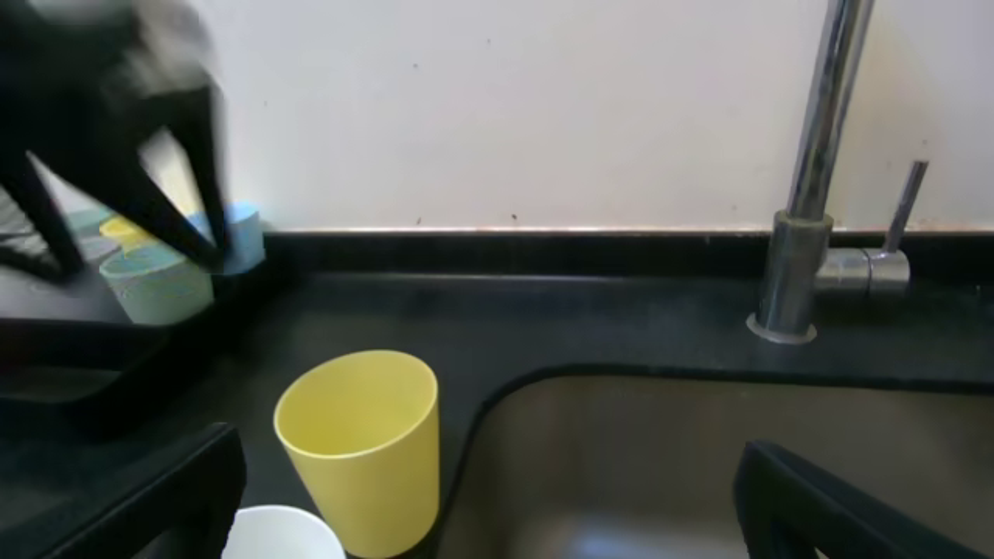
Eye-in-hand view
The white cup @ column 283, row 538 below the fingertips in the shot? yes
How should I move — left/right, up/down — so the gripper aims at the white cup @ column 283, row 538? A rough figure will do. 79 mm to the left, 98 mm down
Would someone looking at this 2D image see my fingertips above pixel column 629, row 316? no
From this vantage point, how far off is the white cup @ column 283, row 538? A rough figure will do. 187 mm
